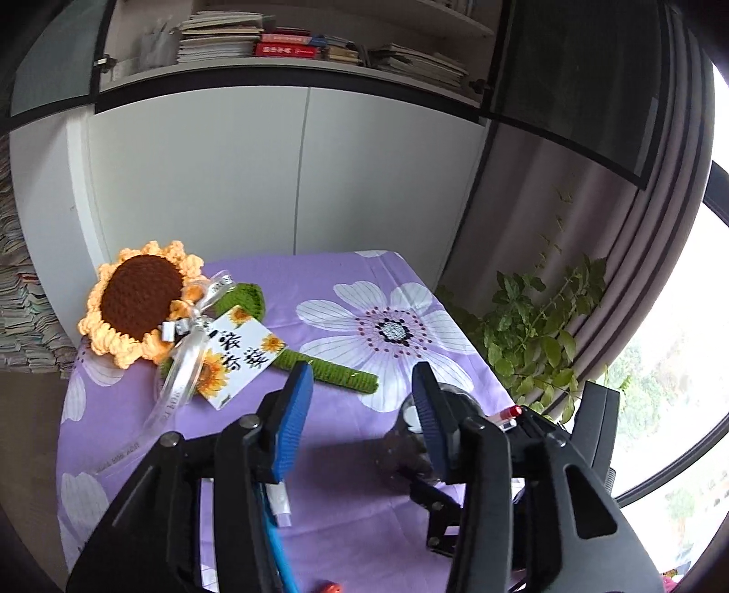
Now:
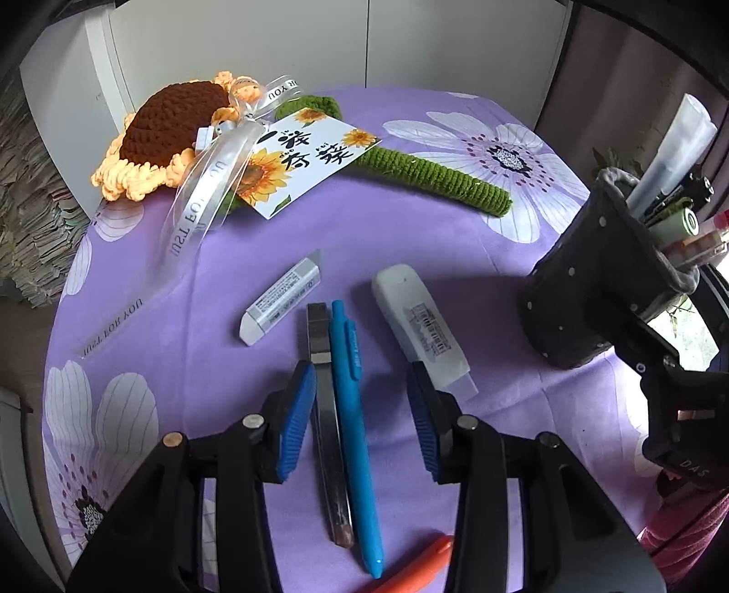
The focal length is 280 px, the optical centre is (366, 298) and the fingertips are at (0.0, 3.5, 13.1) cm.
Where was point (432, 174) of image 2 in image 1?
[321, 371]
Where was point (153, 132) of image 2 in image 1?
[129, 311]
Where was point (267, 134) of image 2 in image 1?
[211, 332]
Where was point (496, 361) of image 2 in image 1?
[357, 494]
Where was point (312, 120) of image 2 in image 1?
[241, 321]
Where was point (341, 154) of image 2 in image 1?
[261, 359]
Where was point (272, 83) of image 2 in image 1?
[212, 279]
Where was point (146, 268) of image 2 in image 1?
[137, 421]
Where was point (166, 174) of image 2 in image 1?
[142, 350]
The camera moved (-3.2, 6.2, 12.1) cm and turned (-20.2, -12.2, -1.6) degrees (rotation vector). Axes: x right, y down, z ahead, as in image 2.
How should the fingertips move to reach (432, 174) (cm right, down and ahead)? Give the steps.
Same point in image 1: (321, 371)
Lens distortion: too large to triangulate
Estimated depth ≈ 18.6 cm
Right of the camera ≈ 4.8 cm
Down from the camera ≈ -9.0 cm
From the fingertips = (right, down, depth) - fingertips = (4.8, -9.0, 18.6) - (0.0, 3.5, 13.1) = (4.8, -12.5, 5.5) cm
Would the fingertips close on that exact spot? no
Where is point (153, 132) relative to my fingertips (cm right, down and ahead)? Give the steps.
Same point in image 1: (129, 311)
Lens distortion: too large to triangulate
Estimated depth ≈ 16.0 cm
Right of the camera ≈ -18.8 cm
Down from the camera ≈ -14.6 cm
From the fingertips = (right, down, depth) - fingertips = (-18.8, -14.6, 16.0) - (0.0, 3.5, 13.1) = (-18.8, -18.1, 2.9) cm
Would the fingertips close on that exact spot? no
